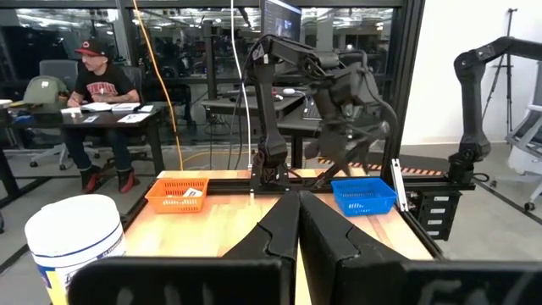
Operator: From this vantage point, how far off is the surface at column 79, row 107?
Robot: 213.0 cm.
Operator: From the camera, how far is the surface at column 335, row 195?
Robot: Maybe 77.0 cm.
Operator: Say whether the surface at column 330, row 230 sits closer to the lens than the surface at column 168, row 229 does.
Robot: Yes
